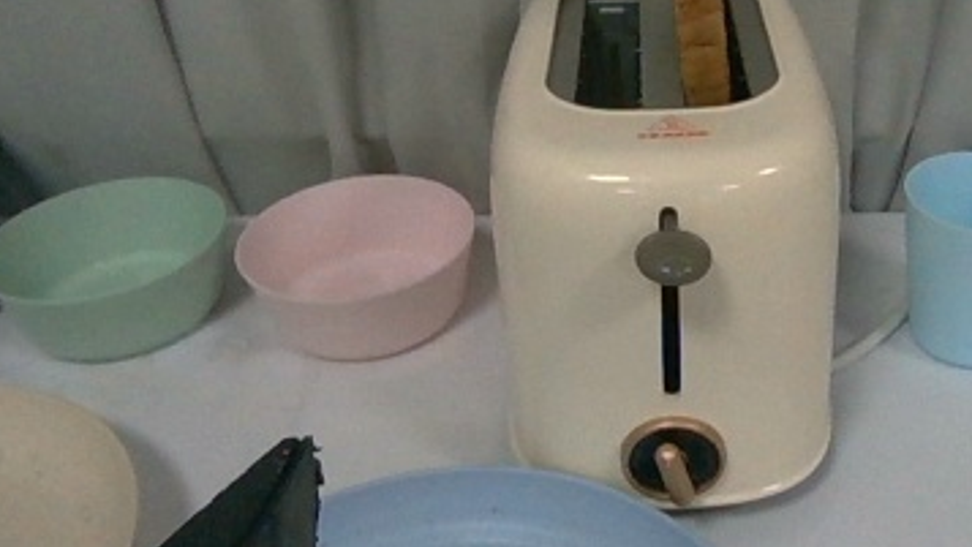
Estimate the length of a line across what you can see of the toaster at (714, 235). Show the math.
True span ≈ 12.2 cm
Edges: (496, 235), (837, 235)
Span in pixels = 837 − 496 = 341 px
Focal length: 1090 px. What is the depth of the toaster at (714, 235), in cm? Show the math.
Depth = focal length × true span / span in pixels = 1090 × 12.2 / 341 = 39.0 cm
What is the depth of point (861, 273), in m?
0.582
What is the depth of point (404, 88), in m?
0.570
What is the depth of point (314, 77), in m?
0.568
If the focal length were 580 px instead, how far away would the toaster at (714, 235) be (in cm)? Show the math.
Depth = focal length × true span / span in pixels = 580 × 12.2 / 341 = 20.8 cm
